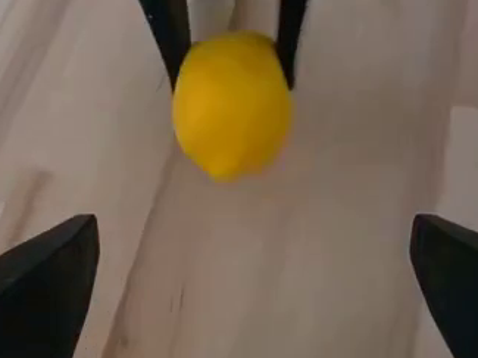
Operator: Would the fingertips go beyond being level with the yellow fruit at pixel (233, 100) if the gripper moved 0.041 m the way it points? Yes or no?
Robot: no
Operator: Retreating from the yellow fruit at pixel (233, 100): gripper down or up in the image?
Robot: down
